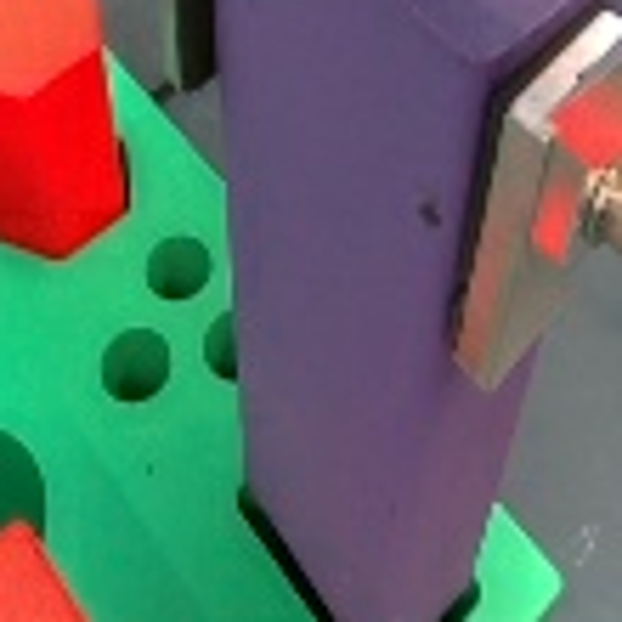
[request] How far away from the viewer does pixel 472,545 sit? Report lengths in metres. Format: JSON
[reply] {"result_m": 0.22}
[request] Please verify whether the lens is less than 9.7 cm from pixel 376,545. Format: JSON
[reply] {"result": false}
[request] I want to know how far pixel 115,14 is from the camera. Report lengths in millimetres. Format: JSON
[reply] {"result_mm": 384}
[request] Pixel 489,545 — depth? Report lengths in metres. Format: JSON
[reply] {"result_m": 0.24}
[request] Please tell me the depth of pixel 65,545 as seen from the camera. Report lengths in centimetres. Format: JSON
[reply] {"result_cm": 24}
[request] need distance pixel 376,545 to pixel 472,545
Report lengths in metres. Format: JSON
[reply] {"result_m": 0.04}
